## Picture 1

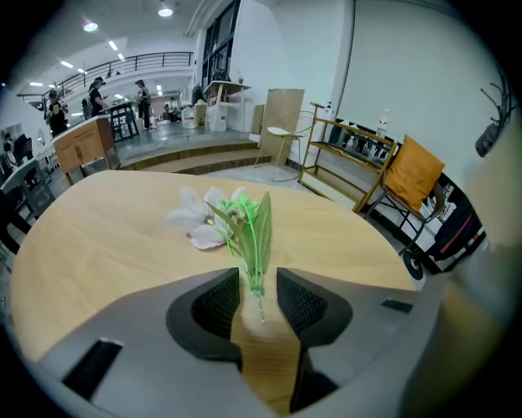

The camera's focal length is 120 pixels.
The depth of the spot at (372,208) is 25.6 inches.
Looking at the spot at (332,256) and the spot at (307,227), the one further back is the spot at (307,227).
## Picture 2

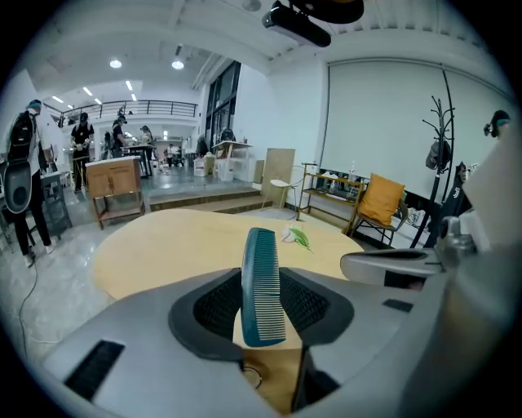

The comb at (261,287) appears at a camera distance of 3.8 inches.
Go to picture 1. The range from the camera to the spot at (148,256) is 4.2 inches.
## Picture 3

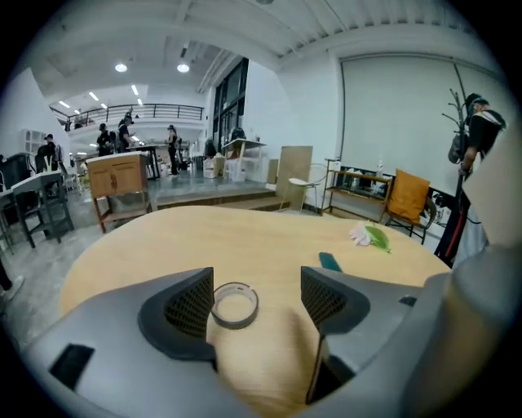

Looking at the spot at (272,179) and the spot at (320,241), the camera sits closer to the spot at (320,241).
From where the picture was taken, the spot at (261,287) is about 6.2 inches away.
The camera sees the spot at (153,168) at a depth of 91.2 inches.
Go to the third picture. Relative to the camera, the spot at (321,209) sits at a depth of 56.4 inches.
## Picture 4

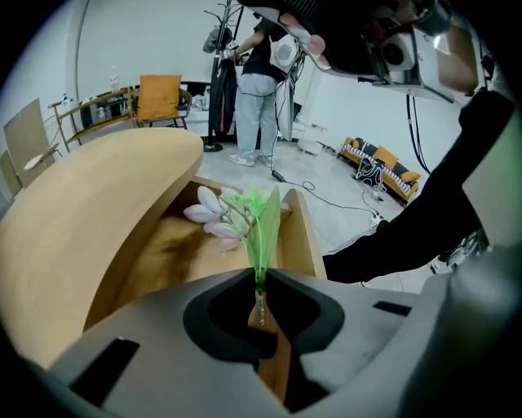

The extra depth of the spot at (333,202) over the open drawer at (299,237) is 32.1 inches.
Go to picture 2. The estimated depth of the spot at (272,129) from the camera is 80.5 inches.
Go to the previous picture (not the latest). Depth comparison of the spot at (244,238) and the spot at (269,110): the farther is the spot at (269,110).
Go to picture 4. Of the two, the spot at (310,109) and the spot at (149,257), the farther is the spot at (310,109).
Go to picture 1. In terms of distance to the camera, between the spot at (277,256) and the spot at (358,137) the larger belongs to the spot at (358,137).
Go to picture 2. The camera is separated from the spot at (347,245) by 16.8 inches.
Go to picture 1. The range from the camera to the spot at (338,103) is 38.5 inches.
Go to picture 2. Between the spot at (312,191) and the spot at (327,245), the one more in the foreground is the spot at (327,245).
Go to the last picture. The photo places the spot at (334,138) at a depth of 81.6 inches.
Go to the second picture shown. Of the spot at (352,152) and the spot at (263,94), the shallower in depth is the spot at (352,152).
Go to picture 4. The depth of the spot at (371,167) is 57.5 inches.
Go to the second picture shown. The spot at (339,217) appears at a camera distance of 57.0 inches.
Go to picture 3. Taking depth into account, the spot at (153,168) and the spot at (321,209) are 138.3 inches apart.
